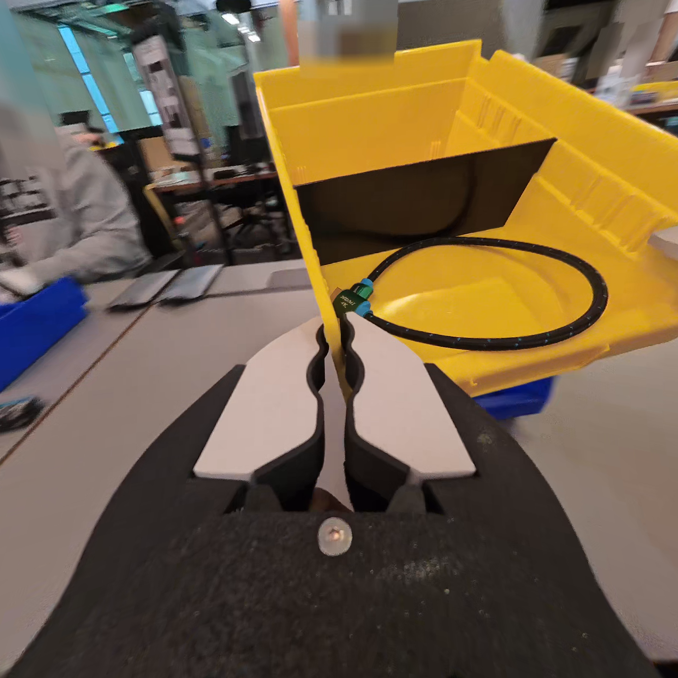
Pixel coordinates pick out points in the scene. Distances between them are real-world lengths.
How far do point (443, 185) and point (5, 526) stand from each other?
1.832 feet

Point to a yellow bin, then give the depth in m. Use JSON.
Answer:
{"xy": [367, 121], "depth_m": 0.283}

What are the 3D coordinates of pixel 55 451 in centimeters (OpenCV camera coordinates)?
(-38.1, 15.2, 38.2)

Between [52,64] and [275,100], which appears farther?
[52,64]

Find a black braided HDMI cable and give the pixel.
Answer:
(549, 339)

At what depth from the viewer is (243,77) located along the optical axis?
1503mm

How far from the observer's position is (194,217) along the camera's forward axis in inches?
162.48

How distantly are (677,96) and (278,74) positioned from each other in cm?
337.0

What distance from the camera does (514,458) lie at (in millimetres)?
66

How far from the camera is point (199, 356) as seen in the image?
0.51m

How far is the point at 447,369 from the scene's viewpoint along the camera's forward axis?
145mm

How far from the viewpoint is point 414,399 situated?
0.267ft

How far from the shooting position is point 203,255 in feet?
9.19

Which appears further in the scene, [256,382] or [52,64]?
[52,64]

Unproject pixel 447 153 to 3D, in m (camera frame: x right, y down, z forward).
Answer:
(0.122, -0.207, 0.317)

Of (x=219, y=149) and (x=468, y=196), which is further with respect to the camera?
(x=219, y=149)

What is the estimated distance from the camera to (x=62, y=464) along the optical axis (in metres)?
0.37

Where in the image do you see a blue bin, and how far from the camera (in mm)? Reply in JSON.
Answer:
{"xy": [513, 399], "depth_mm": 309}

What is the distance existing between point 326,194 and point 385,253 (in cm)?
7.6

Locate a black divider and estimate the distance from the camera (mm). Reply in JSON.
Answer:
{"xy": [403, 205], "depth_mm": 221}

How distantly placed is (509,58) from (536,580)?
345 millimetres
